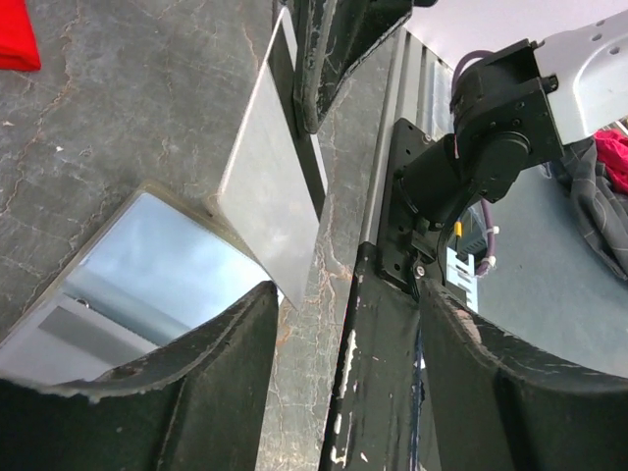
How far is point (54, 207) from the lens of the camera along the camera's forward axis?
0.726 ft

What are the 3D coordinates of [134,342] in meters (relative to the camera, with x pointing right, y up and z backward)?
(-0.080, -0.049, -0.199)

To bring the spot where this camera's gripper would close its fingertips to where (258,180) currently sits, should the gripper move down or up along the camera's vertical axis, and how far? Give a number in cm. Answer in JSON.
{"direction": "up", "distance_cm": 3.2}

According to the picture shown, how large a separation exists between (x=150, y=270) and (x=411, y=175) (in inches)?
8.96

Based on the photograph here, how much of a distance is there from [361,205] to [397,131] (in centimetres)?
11.4

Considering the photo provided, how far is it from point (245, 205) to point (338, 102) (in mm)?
334

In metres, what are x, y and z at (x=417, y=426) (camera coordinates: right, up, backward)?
(0.069, -0.127, -0.276)

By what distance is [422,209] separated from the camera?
0.358 metres

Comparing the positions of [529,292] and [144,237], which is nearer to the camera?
[144,237]

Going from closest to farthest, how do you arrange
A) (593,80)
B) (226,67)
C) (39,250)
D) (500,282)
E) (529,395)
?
(529,395)
(39,250)
(593,80)
(226,67)
(500,282)

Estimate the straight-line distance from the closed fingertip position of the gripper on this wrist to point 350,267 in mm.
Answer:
164

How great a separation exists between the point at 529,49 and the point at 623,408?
1.000 ft

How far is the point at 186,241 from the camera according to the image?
0.235 m

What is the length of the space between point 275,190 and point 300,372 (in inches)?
6.66

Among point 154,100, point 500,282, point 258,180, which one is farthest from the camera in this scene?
point 500,282

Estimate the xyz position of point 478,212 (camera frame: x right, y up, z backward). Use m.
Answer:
(0.179, 0.025, -0.447)

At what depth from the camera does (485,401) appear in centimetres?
7.3

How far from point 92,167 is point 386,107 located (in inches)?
11.91

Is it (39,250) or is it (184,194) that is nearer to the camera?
(39,250)

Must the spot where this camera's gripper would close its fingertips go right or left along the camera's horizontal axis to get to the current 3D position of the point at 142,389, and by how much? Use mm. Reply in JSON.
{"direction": "left", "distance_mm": 36}

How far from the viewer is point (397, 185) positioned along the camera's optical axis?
368 mm

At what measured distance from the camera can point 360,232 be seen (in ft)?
1.100

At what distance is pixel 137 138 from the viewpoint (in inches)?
10.44

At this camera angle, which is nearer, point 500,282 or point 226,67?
point 226,67

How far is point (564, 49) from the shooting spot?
262mm

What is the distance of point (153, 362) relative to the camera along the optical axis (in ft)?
0.271

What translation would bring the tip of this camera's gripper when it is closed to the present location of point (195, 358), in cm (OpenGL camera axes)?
(-3.5, -0.5, 6.5)
